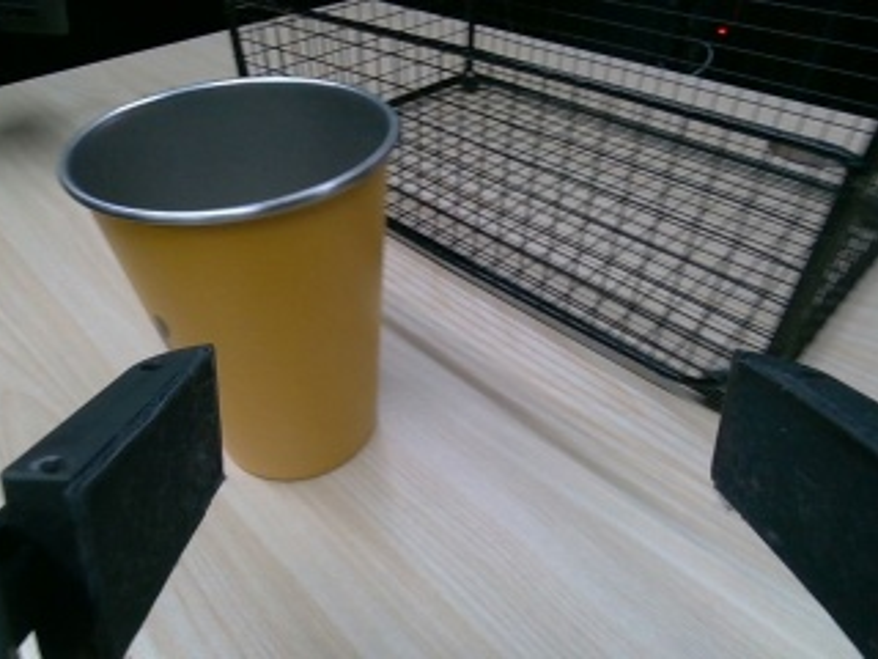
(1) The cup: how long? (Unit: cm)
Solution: 11.3 cm
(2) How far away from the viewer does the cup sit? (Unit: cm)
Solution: 13.8 cm
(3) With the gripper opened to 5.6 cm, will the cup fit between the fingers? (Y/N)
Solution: N
